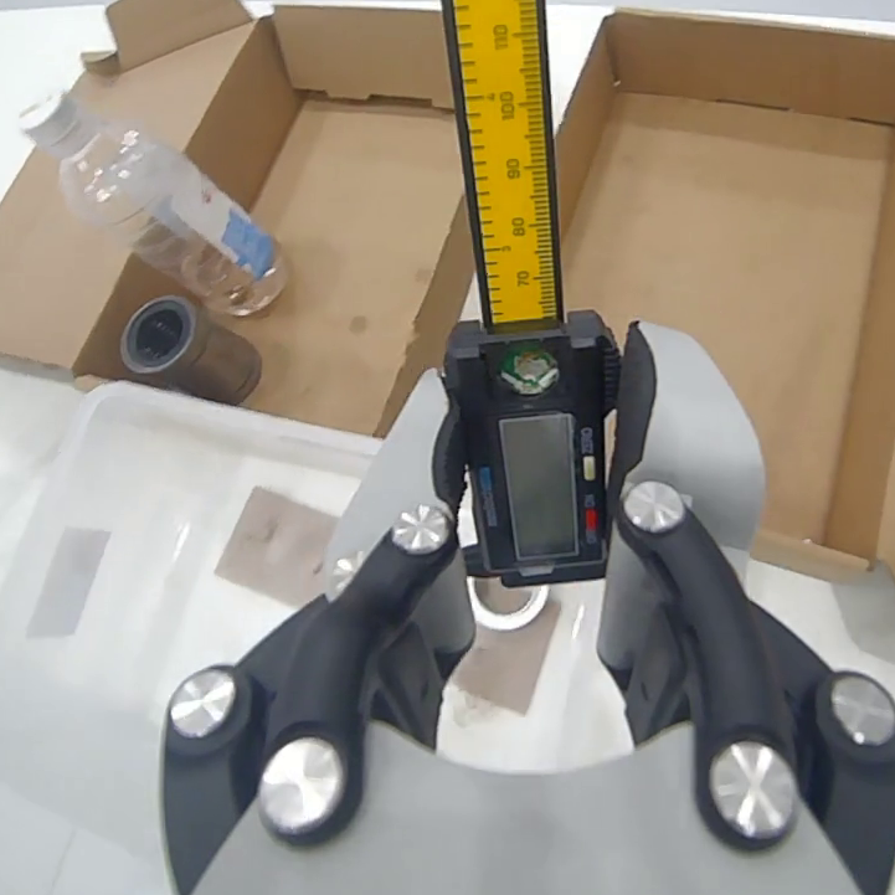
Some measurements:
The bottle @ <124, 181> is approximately 6.0 cm in width.
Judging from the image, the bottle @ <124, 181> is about 17.4 cm long.
